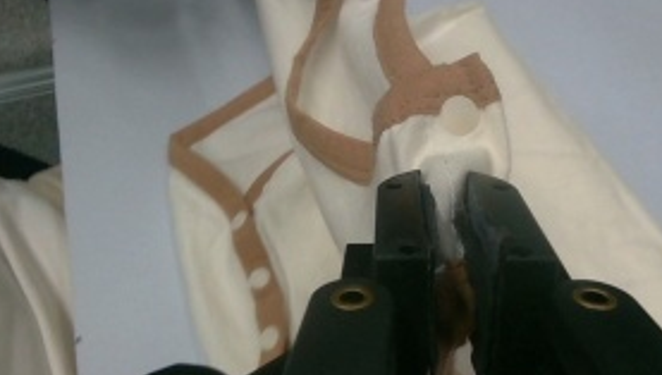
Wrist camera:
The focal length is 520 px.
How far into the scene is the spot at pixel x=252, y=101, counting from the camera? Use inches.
11.1
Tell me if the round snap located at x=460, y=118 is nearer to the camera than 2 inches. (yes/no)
No.
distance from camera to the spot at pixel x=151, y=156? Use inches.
10.5
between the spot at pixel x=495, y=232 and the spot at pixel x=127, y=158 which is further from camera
spot at pixel x=127, y=158
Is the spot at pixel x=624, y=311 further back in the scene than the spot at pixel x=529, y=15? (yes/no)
No.
